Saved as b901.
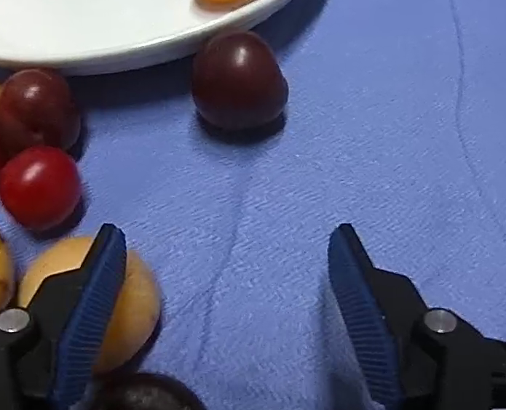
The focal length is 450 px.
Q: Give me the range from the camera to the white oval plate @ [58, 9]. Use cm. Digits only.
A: 22.8
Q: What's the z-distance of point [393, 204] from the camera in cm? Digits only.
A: 16.9
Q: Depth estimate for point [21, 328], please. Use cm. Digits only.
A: 7.4
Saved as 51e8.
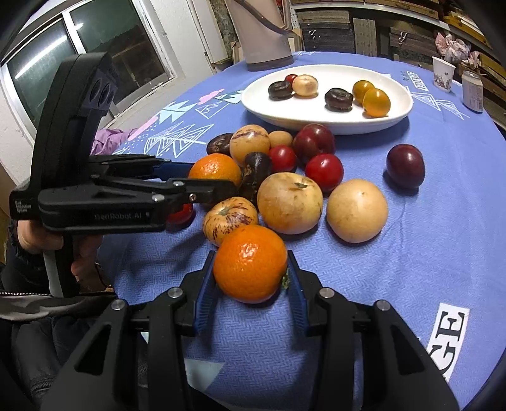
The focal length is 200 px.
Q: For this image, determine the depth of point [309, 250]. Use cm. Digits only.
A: 12.9
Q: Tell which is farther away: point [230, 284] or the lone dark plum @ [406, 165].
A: lone dark plum @ [406, 165]
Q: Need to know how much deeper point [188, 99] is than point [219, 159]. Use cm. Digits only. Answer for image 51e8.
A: 29.7
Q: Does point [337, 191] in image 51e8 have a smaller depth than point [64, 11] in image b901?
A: Yes
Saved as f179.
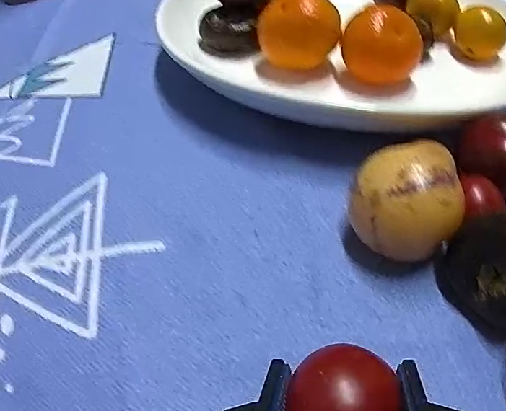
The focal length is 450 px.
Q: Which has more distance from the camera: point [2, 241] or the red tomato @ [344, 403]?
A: point [2, 241]
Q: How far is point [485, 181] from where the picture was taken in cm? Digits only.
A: 17.1
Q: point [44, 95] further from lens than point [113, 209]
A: Yes
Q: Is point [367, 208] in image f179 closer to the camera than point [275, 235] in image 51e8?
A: No
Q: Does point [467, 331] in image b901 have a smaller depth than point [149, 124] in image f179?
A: Yes
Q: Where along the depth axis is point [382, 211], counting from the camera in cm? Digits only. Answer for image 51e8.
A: 10.4
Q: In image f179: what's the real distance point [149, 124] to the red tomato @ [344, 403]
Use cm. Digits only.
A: 19.1
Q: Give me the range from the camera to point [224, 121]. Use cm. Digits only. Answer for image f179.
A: 23.9
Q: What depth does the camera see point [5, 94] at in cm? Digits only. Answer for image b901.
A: 15.7
